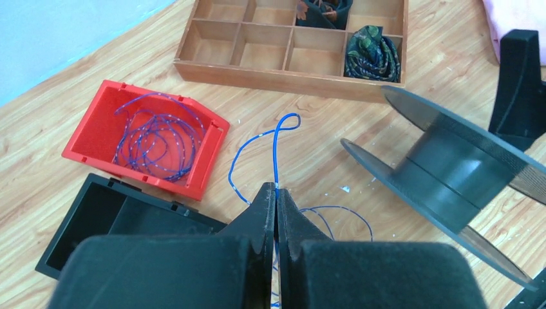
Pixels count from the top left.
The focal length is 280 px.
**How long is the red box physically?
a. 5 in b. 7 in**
b

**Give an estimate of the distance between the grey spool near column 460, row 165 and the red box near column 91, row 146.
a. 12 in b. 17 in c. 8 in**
b

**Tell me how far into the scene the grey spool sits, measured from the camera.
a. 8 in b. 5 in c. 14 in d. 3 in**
a

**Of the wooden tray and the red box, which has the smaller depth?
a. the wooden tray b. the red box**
b

